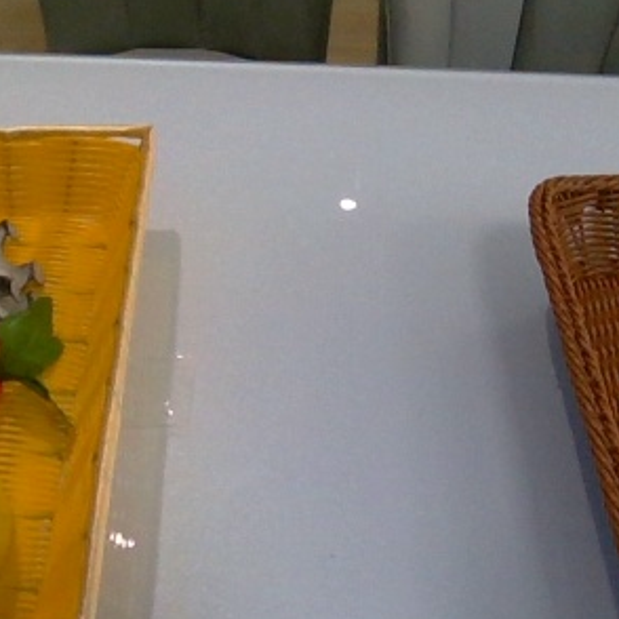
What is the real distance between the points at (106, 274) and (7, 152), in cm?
15.7
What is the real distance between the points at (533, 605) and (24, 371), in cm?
32.2
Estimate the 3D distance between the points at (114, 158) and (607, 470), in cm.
40.6
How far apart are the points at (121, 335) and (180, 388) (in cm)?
7.8
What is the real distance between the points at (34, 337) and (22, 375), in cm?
3.5
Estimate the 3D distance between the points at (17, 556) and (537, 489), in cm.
29.9
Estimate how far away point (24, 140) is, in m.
0.593
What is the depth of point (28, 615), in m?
0.405
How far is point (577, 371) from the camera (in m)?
0.451
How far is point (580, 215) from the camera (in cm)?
56.6
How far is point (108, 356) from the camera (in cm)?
46.0
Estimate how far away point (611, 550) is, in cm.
38.1
